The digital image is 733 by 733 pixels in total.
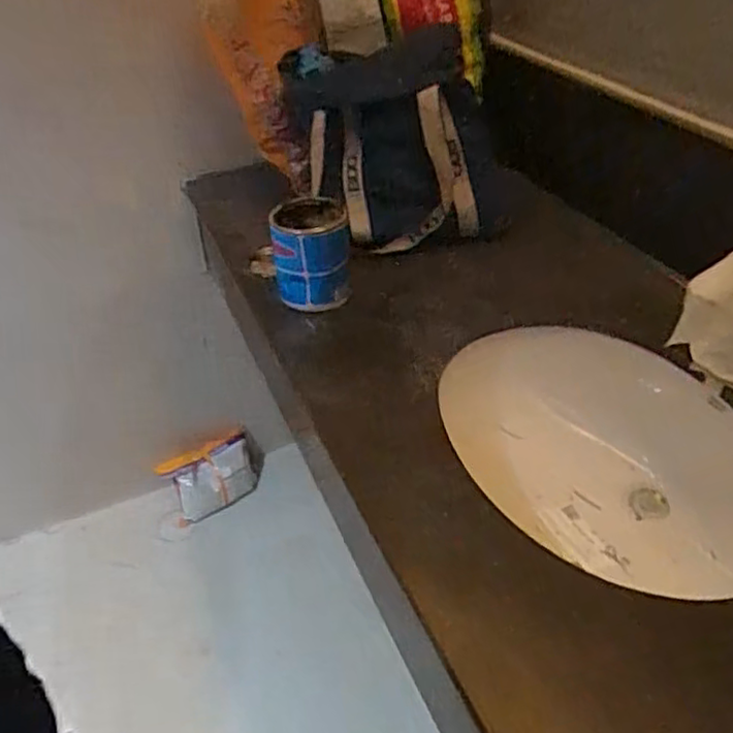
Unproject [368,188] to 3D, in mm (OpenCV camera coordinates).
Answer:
(2, -265, 1014)

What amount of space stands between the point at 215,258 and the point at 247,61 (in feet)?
0.991

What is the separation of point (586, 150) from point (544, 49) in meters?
0.204

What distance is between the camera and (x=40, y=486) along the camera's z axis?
1.660 m

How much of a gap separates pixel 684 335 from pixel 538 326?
22.9cm

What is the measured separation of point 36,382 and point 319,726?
3.236 feet

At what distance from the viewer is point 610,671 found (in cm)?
58.6

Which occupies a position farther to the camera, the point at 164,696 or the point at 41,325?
the point at 41,325

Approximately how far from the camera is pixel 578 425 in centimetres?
93.7

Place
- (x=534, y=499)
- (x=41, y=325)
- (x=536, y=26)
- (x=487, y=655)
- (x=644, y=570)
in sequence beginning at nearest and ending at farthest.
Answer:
1. (x=487, y=655)
2. (x=644, y=570)
3. (x=534, y=499)
4. (x=536, y=26)
5. (x=41, y=325)

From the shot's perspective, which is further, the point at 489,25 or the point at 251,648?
the point at 251,648

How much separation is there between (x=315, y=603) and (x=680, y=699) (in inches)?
39.77

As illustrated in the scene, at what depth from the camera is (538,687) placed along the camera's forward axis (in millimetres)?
595

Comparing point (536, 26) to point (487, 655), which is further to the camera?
point (536, 26)

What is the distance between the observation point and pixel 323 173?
1.101 meters

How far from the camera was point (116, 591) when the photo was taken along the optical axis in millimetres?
1505

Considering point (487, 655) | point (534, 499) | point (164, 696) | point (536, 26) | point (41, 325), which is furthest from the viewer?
point (41, 325)

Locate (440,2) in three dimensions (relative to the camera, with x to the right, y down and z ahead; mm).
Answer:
(110, -542, 1016)

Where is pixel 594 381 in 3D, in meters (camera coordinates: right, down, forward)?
(0.308, 0.020, 0.923)

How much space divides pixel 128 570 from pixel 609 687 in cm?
121.8

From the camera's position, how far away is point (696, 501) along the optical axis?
2.860 feet

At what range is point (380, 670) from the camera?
136.4cm

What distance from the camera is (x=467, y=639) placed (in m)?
0.631
